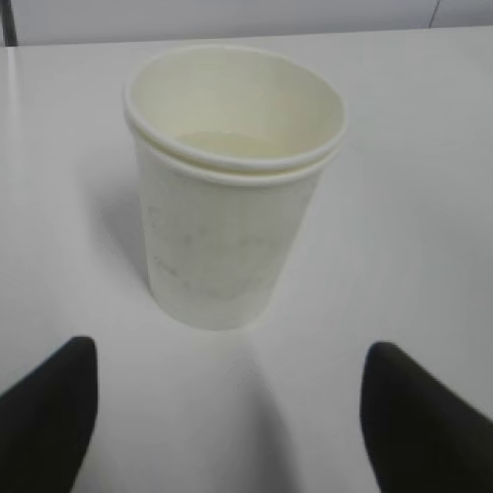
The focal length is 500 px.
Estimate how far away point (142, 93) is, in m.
0.162
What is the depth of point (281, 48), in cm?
40.6
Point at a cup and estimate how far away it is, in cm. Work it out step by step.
Location: (236, 125)
Opposite edges: (225, 45), (263, 307)
Apparent size = sqrt((263 - 225)**2 + (307 - 45)**2) = 265 px
Actual size ~ 9.8 cm
Depth = focal length * actual size / apparent size = 500 * 9.8 / 265 = 18.5 cm
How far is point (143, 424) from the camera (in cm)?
16.1
